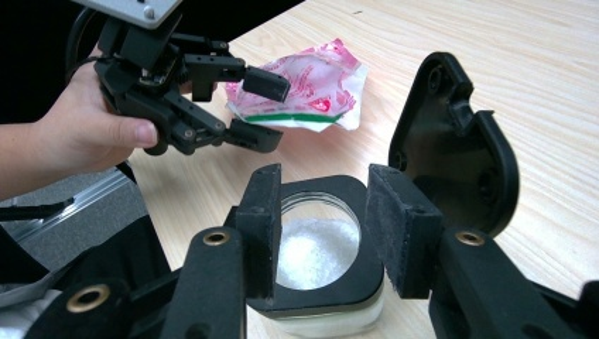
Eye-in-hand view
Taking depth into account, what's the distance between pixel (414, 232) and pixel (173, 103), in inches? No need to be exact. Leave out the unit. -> 8
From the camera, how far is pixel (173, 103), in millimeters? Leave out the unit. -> 216
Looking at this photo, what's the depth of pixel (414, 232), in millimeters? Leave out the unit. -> 75
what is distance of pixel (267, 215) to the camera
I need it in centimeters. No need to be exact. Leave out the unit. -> 7
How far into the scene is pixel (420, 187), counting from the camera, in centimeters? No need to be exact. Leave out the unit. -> 13
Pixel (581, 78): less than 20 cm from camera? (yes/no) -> no
